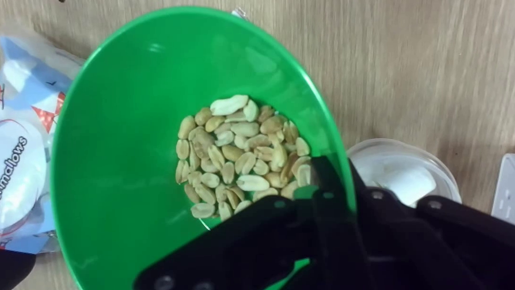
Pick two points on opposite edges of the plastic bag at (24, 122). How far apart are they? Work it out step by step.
Real span ≈ 20.1 cm
Edge pixels: (8, 249), (37, 34)
Span in the image = √((37 - 8)² + (249 - 34)²) = 217 px
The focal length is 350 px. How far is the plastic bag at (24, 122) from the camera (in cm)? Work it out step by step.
Distance = focal length · real span / span in the image = 350 · 20.1 / 217 = 32.4 cm
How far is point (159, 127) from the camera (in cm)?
23.4
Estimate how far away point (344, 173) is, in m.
0.127
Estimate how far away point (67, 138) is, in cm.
18.8
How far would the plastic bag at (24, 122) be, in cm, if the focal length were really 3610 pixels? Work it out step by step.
Distance = focal length · real span / span in the image = 3610 · 20.1 / 217 = 334.4 cm
